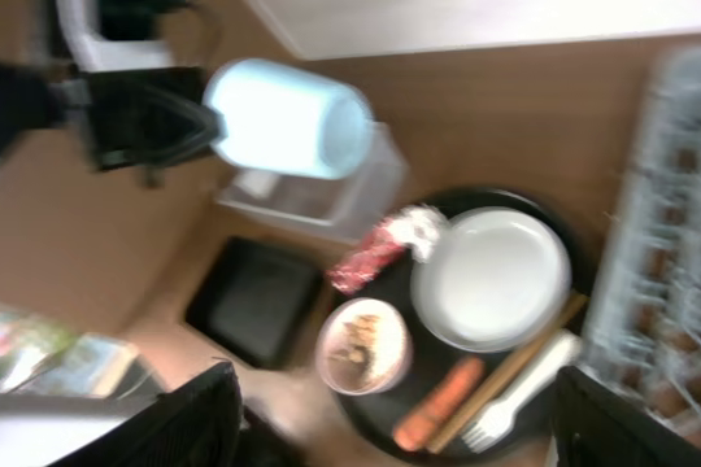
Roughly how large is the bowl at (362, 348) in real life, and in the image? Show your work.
Physical span: about 11.8 cm
Opposite edges: (363, 299), (363, 393)
Span in the image = 393 - 299 = 94 px
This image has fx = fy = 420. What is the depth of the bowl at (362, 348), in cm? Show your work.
Distance = focal length * physical span / span in the image = 420 * 11.8 / 94 = 52.7 cm
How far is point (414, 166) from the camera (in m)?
0.70
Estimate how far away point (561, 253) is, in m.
0.49
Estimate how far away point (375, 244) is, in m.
0.62
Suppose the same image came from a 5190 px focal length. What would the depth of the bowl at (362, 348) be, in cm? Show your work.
Distance = focal length * physical span / span in the image = 5190 * 11.8 / 94 = 651.5 cm
